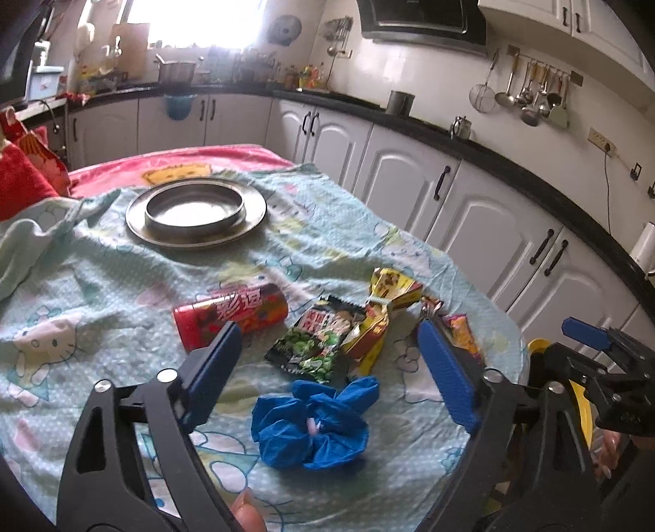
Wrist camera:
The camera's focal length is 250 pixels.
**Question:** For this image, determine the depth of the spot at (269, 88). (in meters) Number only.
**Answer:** 1.399

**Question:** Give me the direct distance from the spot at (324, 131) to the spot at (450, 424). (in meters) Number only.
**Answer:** 1.228

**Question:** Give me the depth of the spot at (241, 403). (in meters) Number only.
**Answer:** 0.145

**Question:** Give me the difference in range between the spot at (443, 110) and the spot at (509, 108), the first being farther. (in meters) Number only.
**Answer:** 0.279

